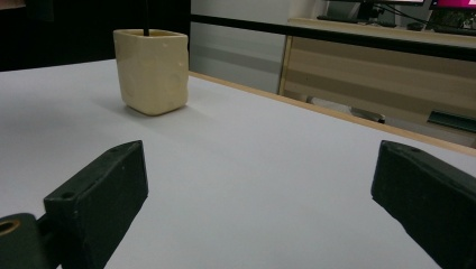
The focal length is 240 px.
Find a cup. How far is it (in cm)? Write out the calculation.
Position in the image: (152, 70)
Endpoints: (118, 72), (188, 72)
Apparent size = 188 − 118 = 70 px
Physical size ≈ 9.7 cm
Distance from the camera = focal length × physical size ÷ apparent size = 240 × 9.7 ÷ 70 = 33.3 cm
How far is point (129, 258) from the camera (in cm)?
15.9
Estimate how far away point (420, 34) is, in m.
1.068
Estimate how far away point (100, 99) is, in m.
0.399
